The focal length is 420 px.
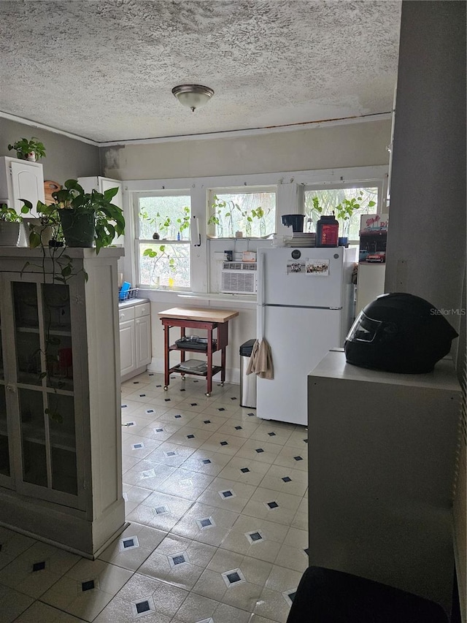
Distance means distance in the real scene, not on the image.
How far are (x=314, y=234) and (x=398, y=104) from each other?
1.79 m

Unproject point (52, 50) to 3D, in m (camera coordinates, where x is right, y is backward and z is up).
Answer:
(-1.10, -2.56, 1.59)

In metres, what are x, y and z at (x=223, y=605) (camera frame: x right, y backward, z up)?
(-0.04, -1.83, -1.28)

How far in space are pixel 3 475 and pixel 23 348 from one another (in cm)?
77

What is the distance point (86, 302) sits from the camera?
6.45 feet

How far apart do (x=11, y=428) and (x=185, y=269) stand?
3022mm

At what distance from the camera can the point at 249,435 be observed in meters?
3.50

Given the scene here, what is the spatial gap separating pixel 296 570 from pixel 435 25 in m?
2.45

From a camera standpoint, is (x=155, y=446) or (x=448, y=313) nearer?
(x=448, y=313)

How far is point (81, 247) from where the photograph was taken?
1962 millimetres

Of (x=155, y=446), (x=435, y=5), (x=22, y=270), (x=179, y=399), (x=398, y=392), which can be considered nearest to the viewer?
(x=398, y=392)

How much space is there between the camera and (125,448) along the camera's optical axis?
3260mm

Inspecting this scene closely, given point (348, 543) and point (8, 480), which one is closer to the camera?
point (348, 543)

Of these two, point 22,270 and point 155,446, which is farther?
point 155,446

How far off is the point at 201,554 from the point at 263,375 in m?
1.76

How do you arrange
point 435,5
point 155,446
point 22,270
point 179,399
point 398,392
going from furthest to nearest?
point 179,399 > point 155,446 > point 22,270 > point 435,5 > point 398,392

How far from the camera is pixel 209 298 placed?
4738mm

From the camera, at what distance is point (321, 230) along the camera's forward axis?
3.43 meters

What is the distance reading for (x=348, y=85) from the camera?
10.2 ft

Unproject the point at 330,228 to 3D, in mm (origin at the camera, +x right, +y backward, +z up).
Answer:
(785, -3410, 675)

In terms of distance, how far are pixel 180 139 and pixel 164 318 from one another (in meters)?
2.00

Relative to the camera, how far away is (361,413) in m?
1.31

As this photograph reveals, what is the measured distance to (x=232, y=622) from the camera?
68.6 inches
